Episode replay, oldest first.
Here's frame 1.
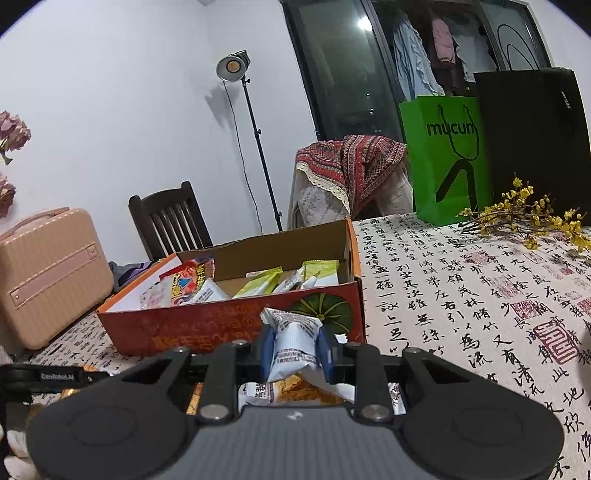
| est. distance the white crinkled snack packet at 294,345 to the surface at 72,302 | 59.2 cm |
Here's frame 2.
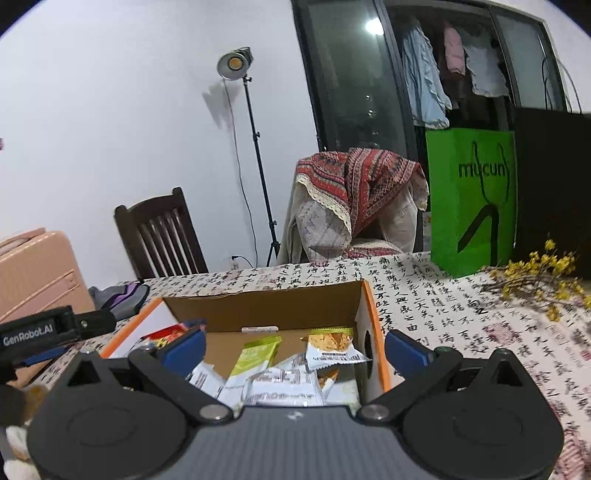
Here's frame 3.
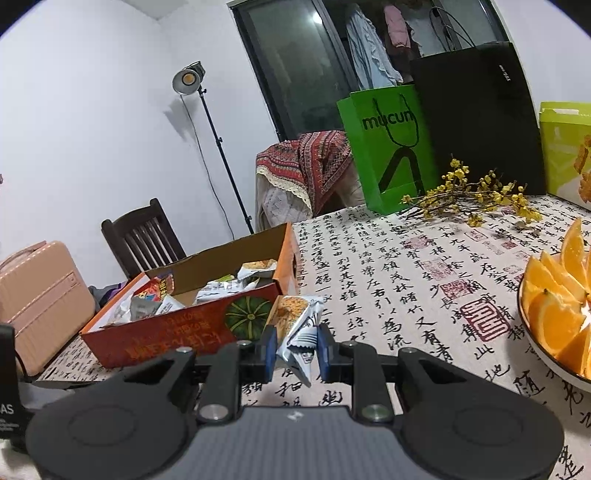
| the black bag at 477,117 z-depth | 40.1 cm |
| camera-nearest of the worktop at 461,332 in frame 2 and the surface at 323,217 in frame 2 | the worktop at 461,332 in frame 2 |
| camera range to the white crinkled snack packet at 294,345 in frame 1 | 12.0 cm |
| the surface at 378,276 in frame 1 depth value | 37.9 cm |
